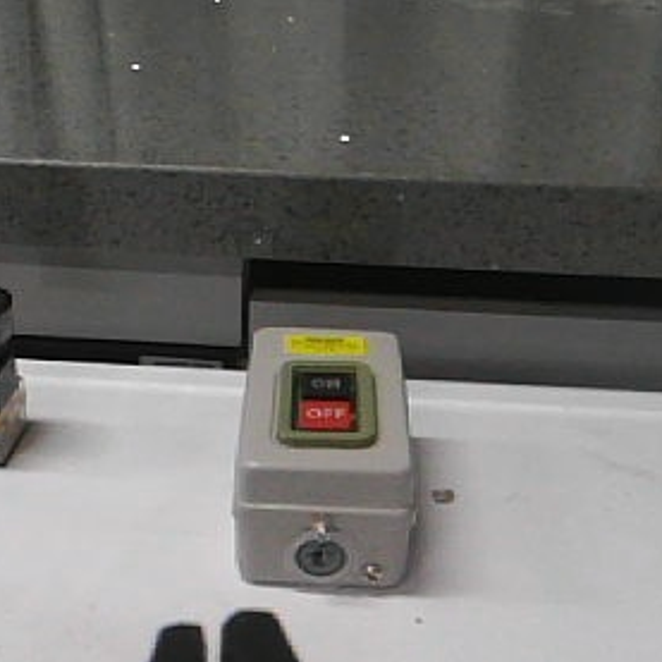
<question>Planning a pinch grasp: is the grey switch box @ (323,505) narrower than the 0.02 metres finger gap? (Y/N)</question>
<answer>N</answer>
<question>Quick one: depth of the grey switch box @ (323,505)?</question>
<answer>It's 37.5 centimetres away.</answer>
